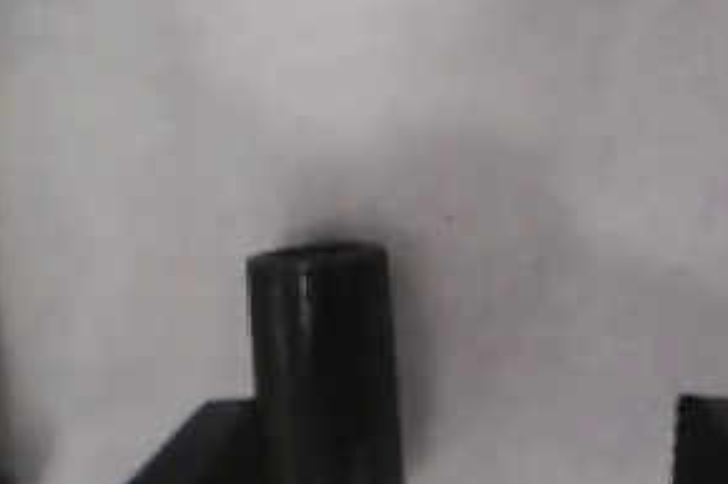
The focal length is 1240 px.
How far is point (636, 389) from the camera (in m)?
0.151
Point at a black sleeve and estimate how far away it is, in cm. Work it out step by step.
Position in the image: (325, 392)
Endpoints: (252, 398), (397, 389)
Size in the image = sqrt((397 - 252)^2 + (398 - 389)^2) = 145 px
True size ≈ 1.7 cm
Depth = focal length * true size / size in the image = 1240 * 1.7 / 145 = 14.5 cm
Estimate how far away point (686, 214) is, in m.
0.150
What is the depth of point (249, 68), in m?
0.152
